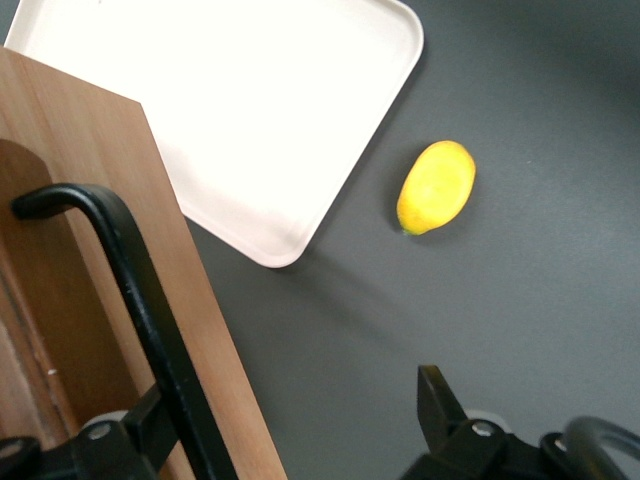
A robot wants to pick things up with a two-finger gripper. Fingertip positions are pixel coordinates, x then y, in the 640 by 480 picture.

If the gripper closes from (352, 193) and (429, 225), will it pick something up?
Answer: No

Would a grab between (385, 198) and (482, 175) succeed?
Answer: Yes

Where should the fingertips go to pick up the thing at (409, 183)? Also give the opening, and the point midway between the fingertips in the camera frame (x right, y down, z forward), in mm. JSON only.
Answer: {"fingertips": [[395, 173], [470, 207]], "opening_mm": 74, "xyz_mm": [98, -46, 348]}

